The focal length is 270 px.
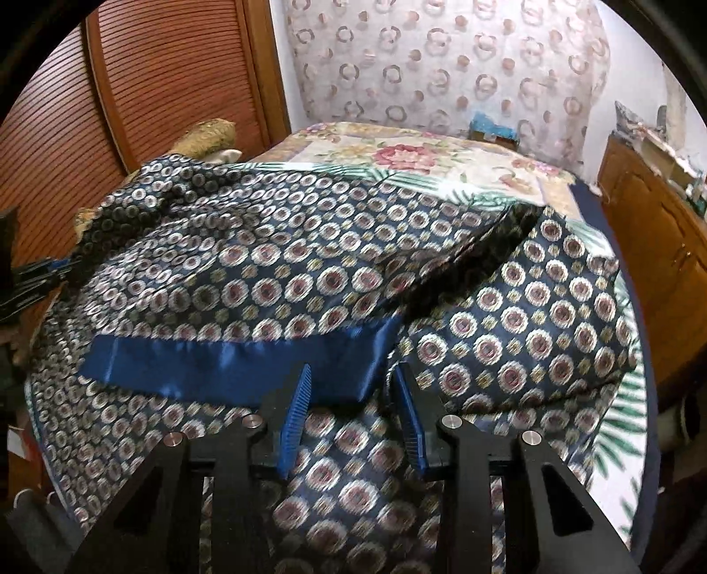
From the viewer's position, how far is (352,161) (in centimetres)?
98.4

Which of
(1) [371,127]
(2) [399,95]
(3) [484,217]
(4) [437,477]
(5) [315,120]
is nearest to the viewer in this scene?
(4) [437,477]

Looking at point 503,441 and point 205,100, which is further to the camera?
point 205,100

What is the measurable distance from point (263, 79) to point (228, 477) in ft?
4.877

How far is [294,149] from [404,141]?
508 mm

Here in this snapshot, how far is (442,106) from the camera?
146.5cm

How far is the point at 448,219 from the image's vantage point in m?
0.272

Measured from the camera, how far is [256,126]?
1057 mm

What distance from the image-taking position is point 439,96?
141.8 cm

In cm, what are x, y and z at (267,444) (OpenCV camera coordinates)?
(-2.4, 4.1, 6.9)

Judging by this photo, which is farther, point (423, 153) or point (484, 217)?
point (423, 153)

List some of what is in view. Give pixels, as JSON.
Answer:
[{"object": "garment", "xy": [274, 274]}]

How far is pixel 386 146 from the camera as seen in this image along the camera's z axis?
1.074m

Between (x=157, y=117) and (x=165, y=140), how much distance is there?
0.325ft

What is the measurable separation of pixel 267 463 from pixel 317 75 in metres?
2.380

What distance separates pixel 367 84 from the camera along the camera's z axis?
1.544 m

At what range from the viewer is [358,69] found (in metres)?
1.464

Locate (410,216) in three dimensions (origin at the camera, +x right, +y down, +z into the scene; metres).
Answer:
(0.063, -0.091, 0.281)
